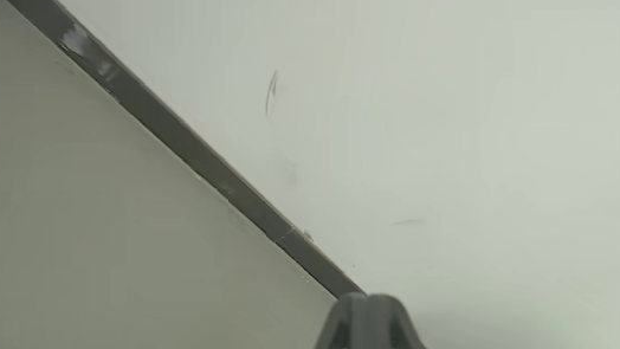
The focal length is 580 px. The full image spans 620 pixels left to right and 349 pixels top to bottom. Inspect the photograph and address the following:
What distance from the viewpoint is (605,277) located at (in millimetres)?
836

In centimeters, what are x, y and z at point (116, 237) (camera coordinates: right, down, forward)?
(-23.9, 8.1, 74.2)

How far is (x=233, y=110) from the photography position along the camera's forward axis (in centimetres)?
85.6

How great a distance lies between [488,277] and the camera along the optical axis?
35.24 inches

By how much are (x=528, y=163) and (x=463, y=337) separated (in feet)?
1.203

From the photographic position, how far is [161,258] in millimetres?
773

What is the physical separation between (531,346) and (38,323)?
30.18 inches

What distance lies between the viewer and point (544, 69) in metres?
0.716

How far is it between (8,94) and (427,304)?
67.4 centimetres

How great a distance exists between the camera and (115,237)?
739 mm

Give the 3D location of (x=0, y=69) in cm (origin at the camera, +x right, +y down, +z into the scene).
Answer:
(-37.2, -12.3, 76.2)

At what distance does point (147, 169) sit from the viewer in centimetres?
84.1

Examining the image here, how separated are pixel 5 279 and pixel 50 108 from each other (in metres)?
0.255

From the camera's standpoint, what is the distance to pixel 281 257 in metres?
0.943

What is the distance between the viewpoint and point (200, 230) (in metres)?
0.852

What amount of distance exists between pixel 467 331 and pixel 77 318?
636 mm

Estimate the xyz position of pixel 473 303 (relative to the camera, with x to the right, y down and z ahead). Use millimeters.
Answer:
(277, 218, 928)

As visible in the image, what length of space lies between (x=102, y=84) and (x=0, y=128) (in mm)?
182

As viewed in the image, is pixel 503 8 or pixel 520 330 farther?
pixel 520 330
